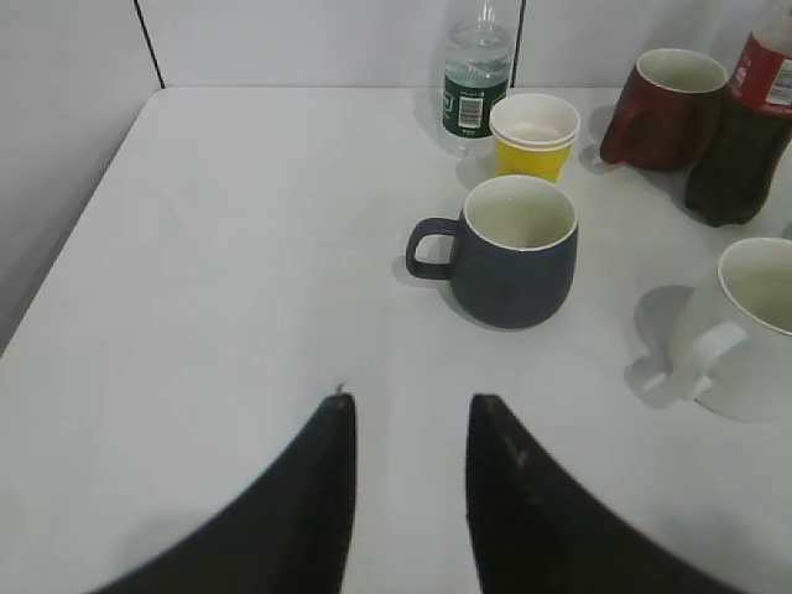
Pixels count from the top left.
How far are the white mug at 739,331 and the gray cup at 511,251 from each other, in inches? 5.3 in
Does the gray cup at 511,251 measure less than 7 in from side to side? yes
